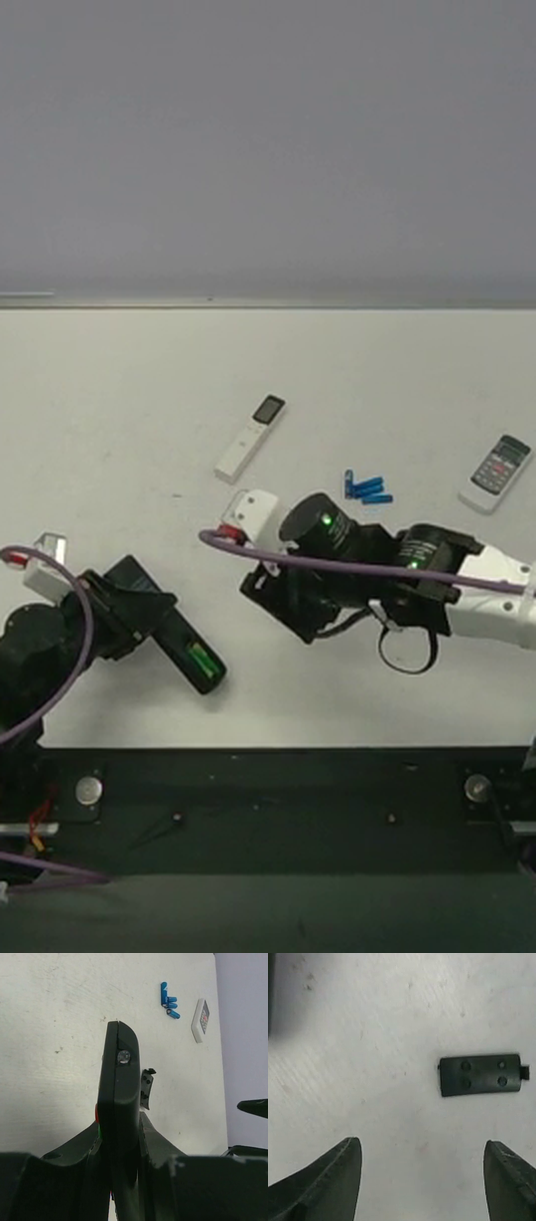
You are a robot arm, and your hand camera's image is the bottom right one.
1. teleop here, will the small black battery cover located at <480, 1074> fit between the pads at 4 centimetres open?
Yes
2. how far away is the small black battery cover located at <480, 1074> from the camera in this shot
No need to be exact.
0.27 metres
